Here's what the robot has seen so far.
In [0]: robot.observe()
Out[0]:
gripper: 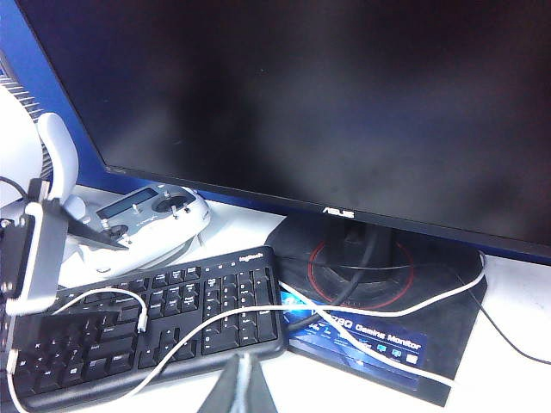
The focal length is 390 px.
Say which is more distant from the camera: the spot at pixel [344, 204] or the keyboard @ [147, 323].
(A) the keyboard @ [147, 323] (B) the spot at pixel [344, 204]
(A)
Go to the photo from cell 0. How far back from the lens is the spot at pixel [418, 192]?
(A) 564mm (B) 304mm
(B)
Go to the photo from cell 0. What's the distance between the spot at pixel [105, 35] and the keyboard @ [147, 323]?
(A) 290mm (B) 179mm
(A)
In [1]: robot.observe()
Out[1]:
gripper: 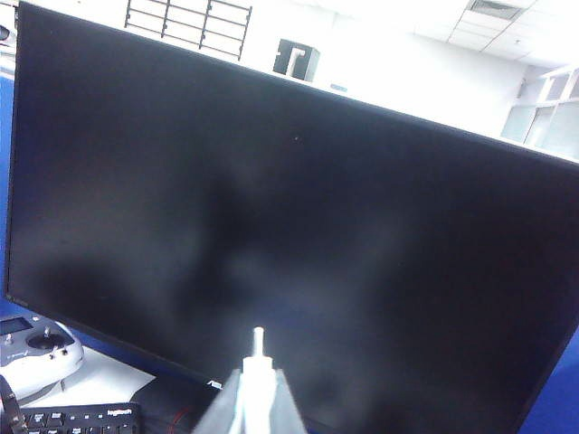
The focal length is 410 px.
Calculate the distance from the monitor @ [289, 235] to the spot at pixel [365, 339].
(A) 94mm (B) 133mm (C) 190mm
(B)
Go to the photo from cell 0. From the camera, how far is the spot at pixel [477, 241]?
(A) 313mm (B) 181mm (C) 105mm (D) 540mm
(A)
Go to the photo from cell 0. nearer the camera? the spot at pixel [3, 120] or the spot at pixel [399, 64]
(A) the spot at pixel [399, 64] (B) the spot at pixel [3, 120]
(A)
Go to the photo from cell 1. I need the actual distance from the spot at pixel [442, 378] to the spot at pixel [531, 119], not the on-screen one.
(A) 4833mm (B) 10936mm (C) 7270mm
(A)
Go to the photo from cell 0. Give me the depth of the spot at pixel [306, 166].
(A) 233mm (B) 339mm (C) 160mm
(B)
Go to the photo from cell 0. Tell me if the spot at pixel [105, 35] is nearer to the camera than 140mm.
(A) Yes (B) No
(B)
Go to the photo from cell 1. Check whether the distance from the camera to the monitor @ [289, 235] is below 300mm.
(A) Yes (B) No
(B)
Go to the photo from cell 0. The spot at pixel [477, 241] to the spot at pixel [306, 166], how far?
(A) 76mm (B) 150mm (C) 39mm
(B)
